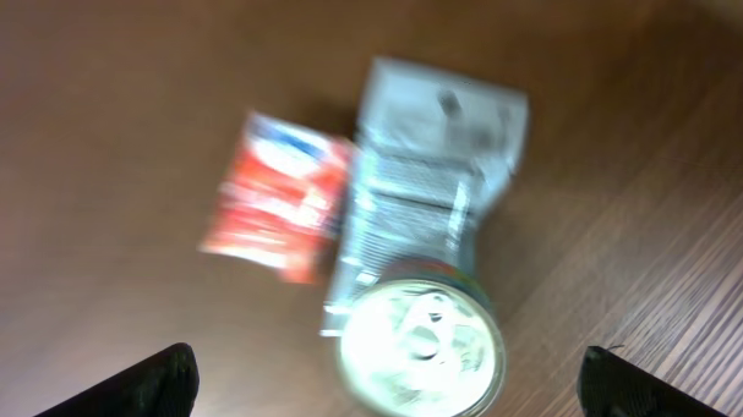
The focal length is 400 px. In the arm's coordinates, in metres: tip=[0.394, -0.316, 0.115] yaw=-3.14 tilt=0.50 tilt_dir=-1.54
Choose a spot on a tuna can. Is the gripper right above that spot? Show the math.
Tuna can: at (420, 343)
Going straight down, the gripper lands at: (391, 309)
Gap right in the image ≈ 0.013 m
Gap up in the image ≈ -0.015 m
Image right, in the arm's axes = (cos(yaw), sin(yaw)) = (cos(-3.14), sin(-3.14)) = (-1.000, -0.002)
Image up, in the arm's axes = (-sin(yaw), cos(yaw)) = (0.002, -1.000)
Move = gap right × image right + gap up × image up = 0.013 × (-1.000, -0.002) + (-0.015) × (0.002, -1.000) = (-0.013, 0.015) m
Goal = tip + move = (0.394, -0.316) + (-0.013, 0.015) = (0.381, -0.301) m
Length of the move = √((-0.013)² + 0.015²) = 0.01985 m
Lined up (within 0.02 m)? 0.01985 < 0.02, so yes
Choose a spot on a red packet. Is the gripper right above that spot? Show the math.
Red packet: at (284, 185)
Going straight down, the gripper lands at: (391, 309)
Gap right in the image ≈ -0.052 m
Gap up in the image ≈ 0.057 m
Image right, in the arm's axes = (cos(yaw), sin(yaw)) = (cos(-3.14), sin(-3.14)) = (-1.000, -0.002)
Image up, in the arm's axes = (-sin(yaw), cos(yaw)) = (0.002, -1.000)
Move = gap right × image right + gap up × image up = -0.052 × (-1.000, -0.002) + 0.057 × (0.002, -1.000) = (0.052, -0.057) m
Goal = tip + move = (0.394, -0.316) + (0.052, -0.057) = (0.446, -0.373) m
Length of the move = √(0.052² + (-0.057)²) = 0.077 m
Lined up (within 0.02 m)? 0.077 ≥ 0.02, so no
